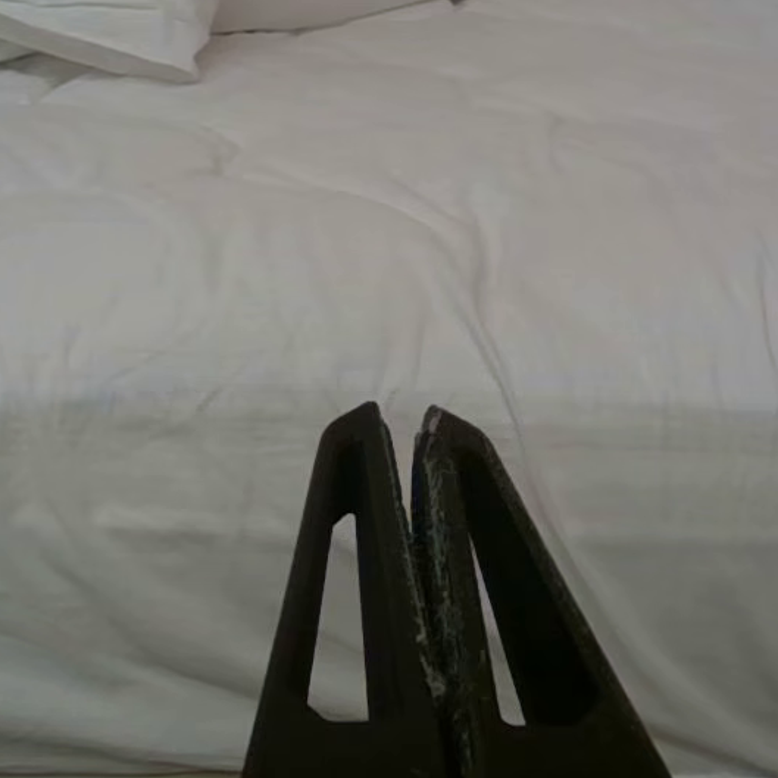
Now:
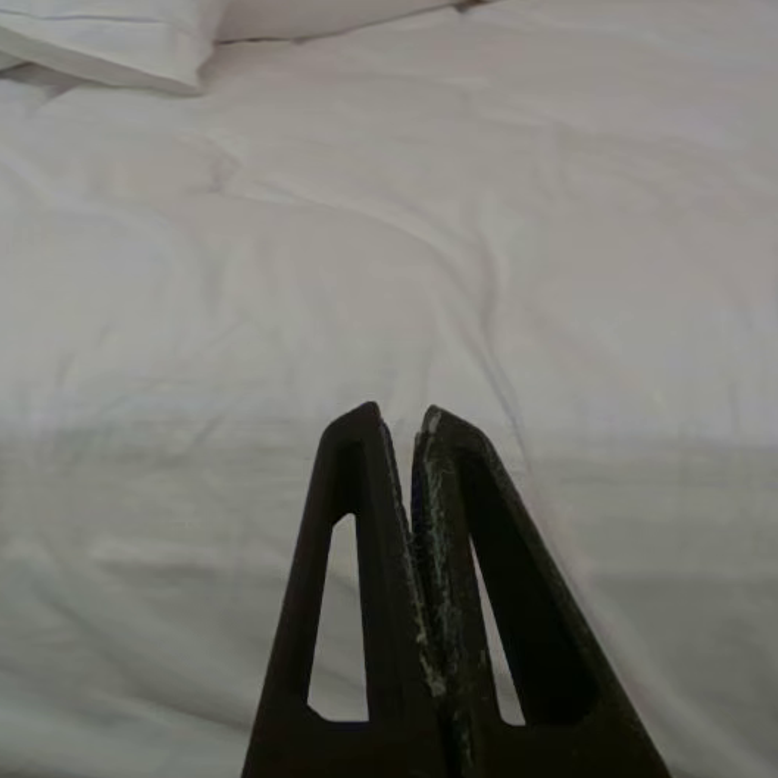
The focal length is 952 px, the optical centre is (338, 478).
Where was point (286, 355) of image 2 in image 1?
[283, 327]
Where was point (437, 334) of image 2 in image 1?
[429, 307]
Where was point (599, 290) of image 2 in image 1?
[586, 265]
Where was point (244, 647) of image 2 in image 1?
[245, 612]
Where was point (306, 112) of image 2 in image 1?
[303, 99]
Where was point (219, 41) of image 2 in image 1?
[216, 32]
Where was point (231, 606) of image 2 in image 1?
[232, 571]
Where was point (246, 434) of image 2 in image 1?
[246, 403]
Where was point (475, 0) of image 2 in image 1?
out of view
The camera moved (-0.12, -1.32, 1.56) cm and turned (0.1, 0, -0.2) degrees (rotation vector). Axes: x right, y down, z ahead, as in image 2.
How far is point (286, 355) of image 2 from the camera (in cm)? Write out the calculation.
Match in image 1: (283, 327)
Lens distortion: small
With the camera's turn undone = (283, 327) rotated by (-0.1, 0, 0.2) degrees = (284, 329)
Disparity in y = 329 − 355 = -26 px
Pixels from centre = 329 − 478 = -149 px
Depth = (focal length × move down − pixels from centre × move ahead) ÷ disparity = (952 × (-1.32) − (-149) × 1.56) ÷ (-26) = (-1256.64 − (-232.44)) ÷ (-26) = -1024.2 ÷ (-26) = 39.4 cm
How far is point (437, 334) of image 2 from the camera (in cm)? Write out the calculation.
Match in image 1: (429, 307)
Lens distortion: small
With the camera's turn undone = (429, 307) rotated by (-0.1, 0, 0.2) degrees = (430, 309)
Disparity in y = 309 − 334 = -25 px
Pixels from centre = 309 − 478 = -169 px
Depth = (focal length × move down − pixels from centre × move ahead) ÷ disparity = (952 × (-1.32) − (-169) × 1.56) ÷ (-25) = (-1256.64 − (-263.64)) ÷ (-25) = -993 ÷ (-25) = 39.7 cm
